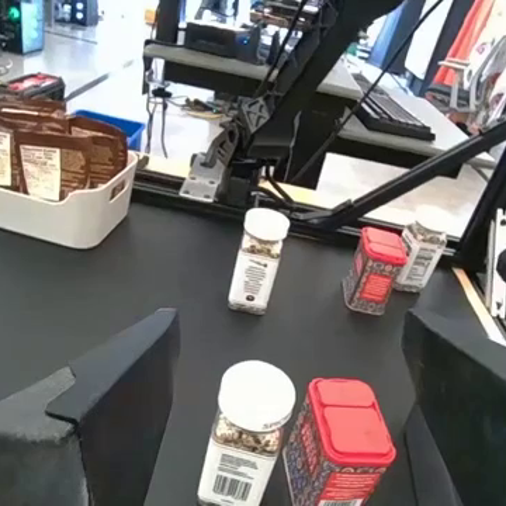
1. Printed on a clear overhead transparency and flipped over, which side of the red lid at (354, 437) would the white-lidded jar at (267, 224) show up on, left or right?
right
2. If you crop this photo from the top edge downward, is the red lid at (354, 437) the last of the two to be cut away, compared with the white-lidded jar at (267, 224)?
yes
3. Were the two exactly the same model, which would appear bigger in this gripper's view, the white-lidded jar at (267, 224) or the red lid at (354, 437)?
the red lid
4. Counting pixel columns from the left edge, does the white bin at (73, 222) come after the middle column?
no
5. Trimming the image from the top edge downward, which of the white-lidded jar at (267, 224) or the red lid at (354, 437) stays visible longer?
the red lid
